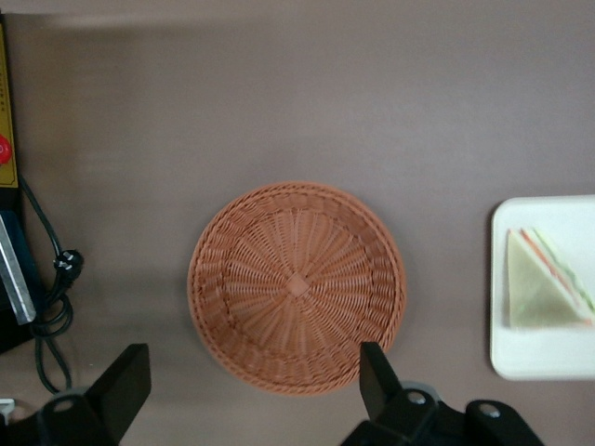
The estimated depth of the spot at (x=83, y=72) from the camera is 52.5 centimeters.
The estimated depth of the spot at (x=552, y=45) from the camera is 49.8 centimeters.
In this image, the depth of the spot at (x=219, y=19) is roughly 51.1 centimeters.
